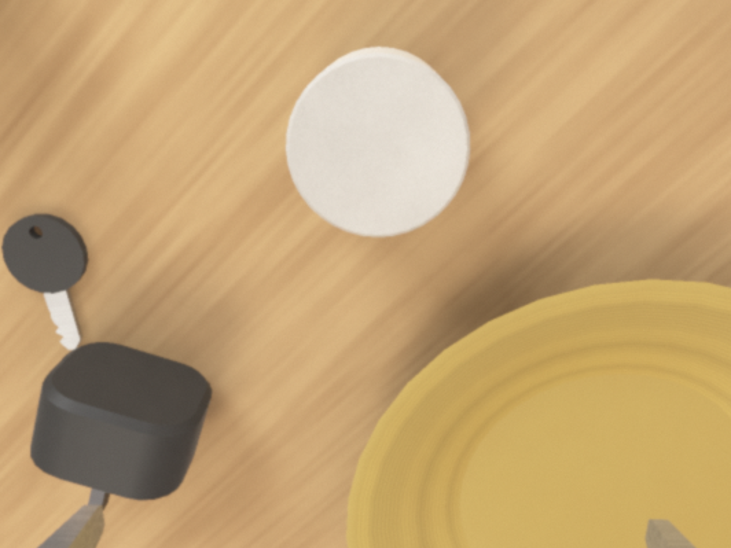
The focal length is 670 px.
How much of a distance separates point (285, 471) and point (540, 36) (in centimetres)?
15.9

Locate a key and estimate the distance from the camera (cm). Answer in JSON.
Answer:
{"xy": [48, 267], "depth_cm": 20.3}

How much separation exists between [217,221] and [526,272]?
9.4 centimetres

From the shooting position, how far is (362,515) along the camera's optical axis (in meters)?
0.213

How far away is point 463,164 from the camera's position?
0.156 meters

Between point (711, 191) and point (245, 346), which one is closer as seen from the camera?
point (711, 191)

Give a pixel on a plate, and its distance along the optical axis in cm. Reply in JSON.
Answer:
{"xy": [591, 449], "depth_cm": 22.0}

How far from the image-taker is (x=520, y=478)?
22.5 centimetres

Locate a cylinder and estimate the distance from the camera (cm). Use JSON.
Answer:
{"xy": [378, 143], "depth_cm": 15.5}

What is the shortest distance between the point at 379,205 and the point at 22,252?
114 mm

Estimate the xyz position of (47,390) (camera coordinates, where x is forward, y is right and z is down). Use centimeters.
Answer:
(18.4, -8.7, 3.2)

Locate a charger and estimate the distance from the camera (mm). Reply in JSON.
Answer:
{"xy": [120, 422], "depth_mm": 182}

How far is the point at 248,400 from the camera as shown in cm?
22.1

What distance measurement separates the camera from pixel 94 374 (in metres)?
0.195

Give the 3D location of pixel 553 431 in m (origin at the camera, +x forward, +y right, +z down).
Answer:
(0.218, 0.060, 0.051)

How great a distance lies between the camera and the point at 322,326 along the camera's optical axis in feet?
0.693

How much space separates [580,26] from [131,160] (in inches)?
5.11

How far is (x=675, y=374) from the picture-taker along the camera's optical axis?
8.17 inches

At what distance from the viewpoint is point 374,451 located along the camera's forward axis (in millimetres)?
204
